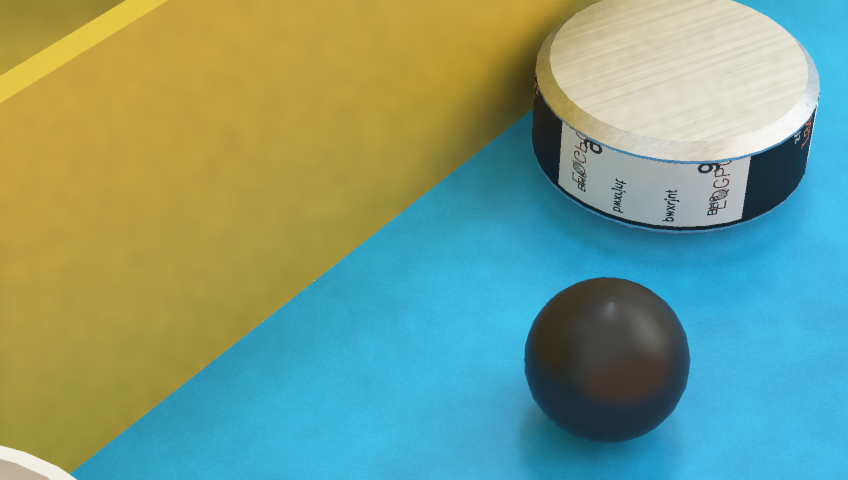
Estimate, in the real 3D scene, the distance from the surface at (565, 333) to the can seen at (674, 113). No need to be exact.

4 inches.

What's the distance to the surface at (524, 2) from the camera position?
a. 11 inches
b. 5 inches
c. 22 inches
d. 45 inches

c.

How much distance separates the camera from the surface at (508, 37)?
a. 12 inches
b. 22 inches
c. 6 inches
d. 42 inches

b.

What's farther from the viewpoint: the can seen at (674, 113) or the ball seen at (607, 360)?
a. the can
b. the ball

a.

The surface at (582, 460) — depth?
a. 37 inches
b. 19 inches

b.

